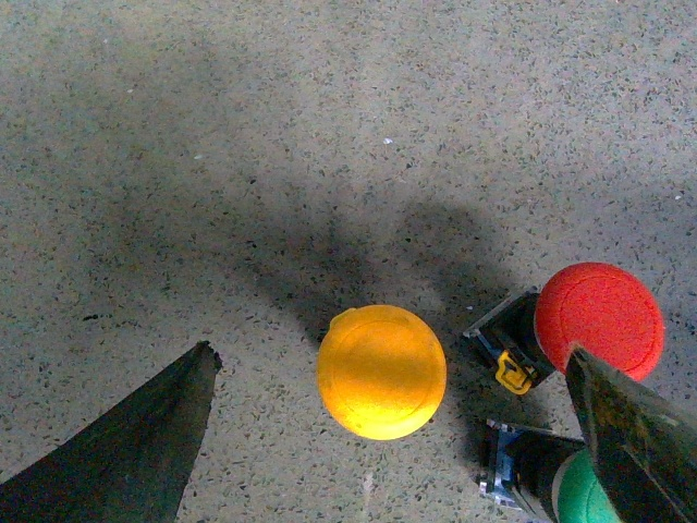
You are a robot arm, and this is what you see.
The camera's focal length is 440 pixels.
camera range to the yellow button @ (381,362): 5 inches
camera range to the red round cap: 5 inches
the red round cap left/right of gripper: Right
